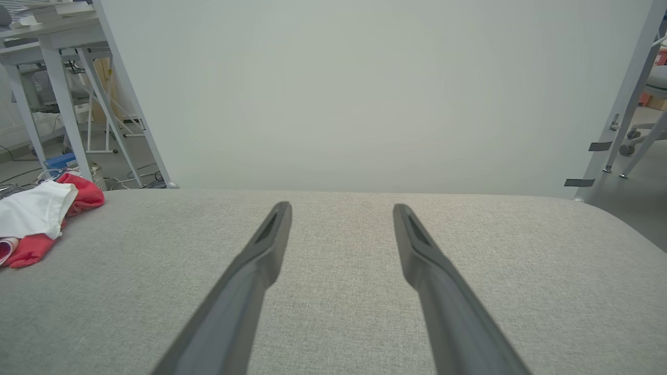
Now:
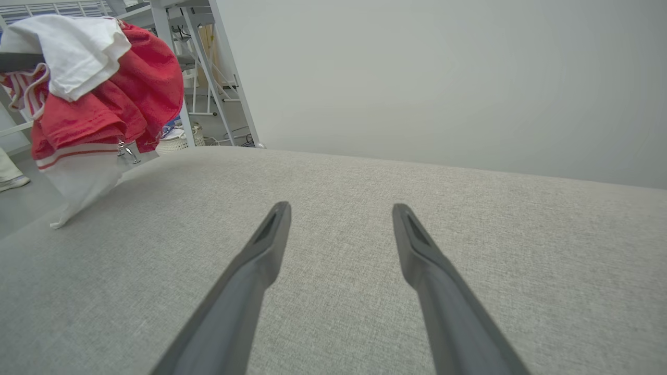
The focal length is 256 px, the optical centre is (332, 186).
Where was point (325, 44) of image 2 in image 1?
[229, 96]
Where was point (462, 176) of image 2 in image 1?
[332, 198]
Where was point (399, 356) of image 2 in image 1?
[274, 313]
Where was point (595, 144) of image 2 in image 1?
[429, 166]
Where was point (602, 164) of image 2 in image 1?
[436, 180]
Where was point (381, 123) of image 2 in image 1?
[284, 159]
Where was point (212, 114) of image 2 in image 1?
[112, 152]
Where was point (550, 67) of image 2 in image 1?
[391, 117]
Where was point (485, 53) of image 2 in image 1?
[350, 108]
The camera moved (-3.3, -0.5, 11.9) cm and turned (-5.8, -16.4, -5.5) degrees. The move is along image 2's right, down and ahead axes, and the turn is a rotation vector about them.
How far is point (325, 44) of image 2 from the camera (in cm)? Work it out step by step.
Same point in image 1: (229, 96)
Lens distortion: small
With the camera's turn undone = (229, 96) rotated by (5.8, 16.4, 5.5) degrees = (315, 67)
Shift in y = 67 - 44 = 23 px
Pixels from centre = 67 - 186 = -119 px
Depth = (focal length * move down - pixels from centre * move ahead) / shift = (256 * (-0.5) - (-119) * 11.9) / 23 = (-128 - (-1416.1)) / 23 = 1288.1 / 23 = 56.0 cm
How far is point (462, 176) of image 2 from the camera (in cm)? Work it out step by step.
Same point in image 1: (332, 198)
Lens distortion: small
With the camera's turn undone = (332, 198) rotated by (5.8, 16.4, 5.5) degrees = (407, 175)
Shift in x = 407 - 462 = -55 px
Pixels from centre = 407 - 332 = 75 px
Depth = (focal length * move right - pixels from centre * move ahead) / shift = (256 * (-3.3) - 75 * 11.9) / (-55) = (-844.8 - 892.5) / (-55) = -1737.3 / (-55) = 31.6 cm
